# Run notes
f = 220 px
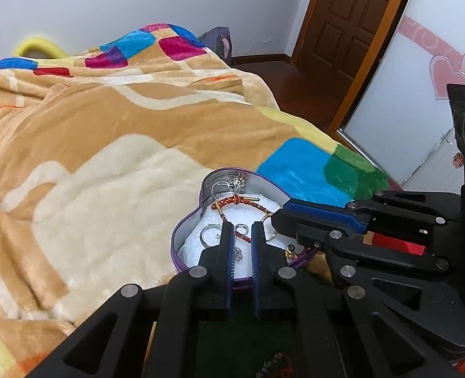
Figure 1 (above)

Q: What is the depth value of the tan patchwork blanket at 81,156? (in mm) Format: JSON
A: {"value_mm": 185}
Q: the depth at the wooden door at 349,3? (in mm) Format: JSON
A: {"value_mm": 1086}
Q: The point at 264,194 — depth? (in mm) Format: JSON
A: {"value_mm": 182}
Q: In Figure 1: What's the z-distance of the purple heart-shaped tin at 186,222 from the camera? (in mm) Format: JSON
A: {"value_mm": 146}
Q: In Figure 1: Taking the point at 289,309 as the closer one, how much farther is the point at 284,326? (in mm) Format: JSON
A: {"value_mm": 64}
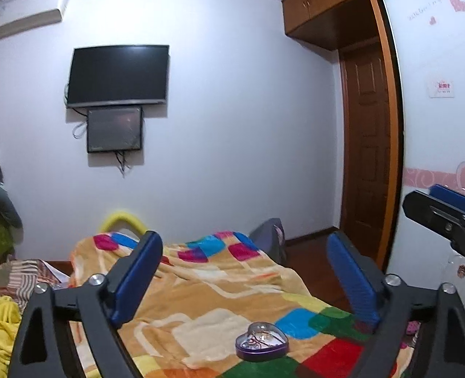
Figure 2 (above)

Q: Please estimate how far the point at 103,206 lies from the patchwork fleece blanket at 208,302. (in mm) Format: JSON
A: {"value_mm": 1233}
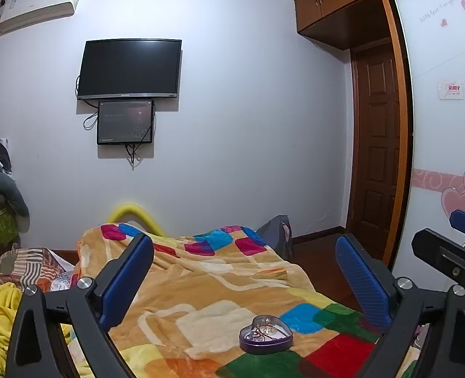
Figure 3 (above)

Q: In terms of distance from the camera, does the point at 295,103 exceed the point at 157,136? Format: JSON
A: {"value": true}
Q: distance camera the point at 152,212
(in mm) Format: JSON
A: {"value_mm": 1551}
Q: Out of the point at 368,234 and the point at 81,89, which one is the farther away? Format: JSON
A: {"value": "point at 368,234"}
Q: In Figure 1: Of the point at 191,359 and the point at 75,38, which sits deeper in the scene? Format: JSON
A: {"value": "point at 75,38"}
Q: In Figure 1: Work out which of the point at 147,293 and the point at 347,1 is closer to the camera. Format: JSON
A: {"value": "point at 147,293"}
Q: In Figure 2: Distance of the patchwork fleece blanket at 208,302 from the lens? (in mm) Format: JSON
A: {"value_mm": 509}
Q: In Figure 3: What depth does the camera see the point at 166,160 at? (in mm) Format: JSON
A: {"value_mm": 1521}
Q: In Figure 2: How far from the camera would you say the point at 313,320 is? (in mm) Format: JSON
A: {"value_mm": 427}
